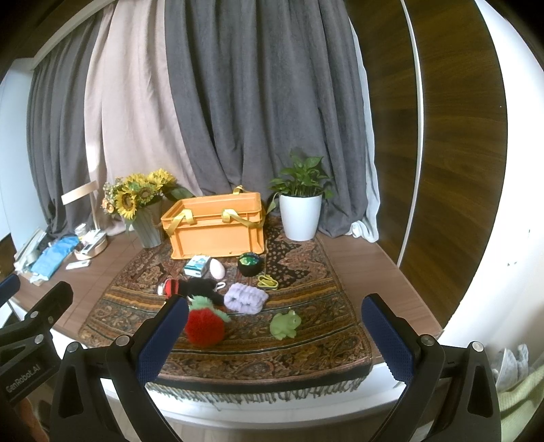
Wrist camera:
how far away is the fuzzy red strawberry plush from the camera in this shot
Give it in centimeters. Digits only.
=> 32.0
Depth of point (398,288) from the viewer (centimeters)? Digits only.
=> 44.6
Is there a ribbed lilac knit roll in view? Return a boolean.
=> true
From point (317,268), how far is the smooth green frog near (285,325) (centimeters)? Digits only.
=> 23.3
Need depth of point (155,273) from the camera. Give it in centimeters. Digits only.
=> 53.9
